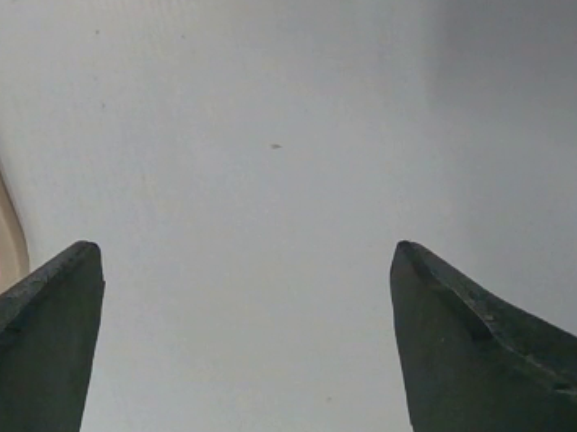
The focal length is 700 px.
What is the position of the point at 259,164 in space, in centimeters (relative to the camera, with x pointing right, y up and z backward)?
(-0.9, 1.5, -20.2)

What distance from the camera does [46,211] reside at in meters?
0.252

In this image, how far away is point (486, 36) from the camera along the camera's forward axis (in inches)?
6.38

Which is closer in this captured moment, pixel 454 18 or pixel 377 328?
pixel 454 18

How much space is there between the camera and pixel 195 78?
0.204m

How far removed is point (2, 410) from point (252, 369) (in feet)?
0.462

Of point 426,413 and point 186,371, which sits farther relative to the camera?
point 186,371

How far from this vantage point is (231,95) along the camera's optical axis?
0.657ft

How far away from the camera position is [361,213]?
0.626 feet

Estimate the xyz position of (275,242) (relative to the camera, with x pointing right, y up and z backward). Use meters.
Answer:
(-0.004, -0.008, -0.207)

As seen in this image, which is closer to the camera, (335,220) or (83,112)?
(335,220)

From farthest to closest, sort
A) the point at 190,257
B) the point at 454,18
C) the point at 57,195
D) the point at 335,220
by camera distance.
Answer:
the point at 57,195, the point at 190,257, the point at 335,220, the point at 454,18

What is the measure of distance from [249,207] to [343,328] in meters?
0.045

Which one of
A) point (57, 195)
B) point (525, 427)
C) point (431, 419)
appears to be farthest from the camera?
point (57, 195)

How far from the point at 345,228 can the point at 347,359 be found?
0.132ft

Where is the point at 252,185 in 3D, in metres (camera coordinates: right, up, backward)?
(-0.011, 0.009, -0.205)

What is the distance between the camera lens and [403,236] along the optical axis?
187 mm

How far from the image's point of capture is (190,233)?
22.2cm

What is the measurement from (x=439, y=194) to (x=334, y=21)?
0.169ft

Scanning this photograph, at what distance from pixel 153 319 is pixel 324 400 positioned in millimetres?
65

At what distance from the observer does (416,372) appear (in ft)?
0.428

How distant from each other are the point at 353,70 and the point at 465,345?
0.098 meters

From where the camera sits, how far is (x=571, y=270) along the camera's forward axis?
0.553 feet
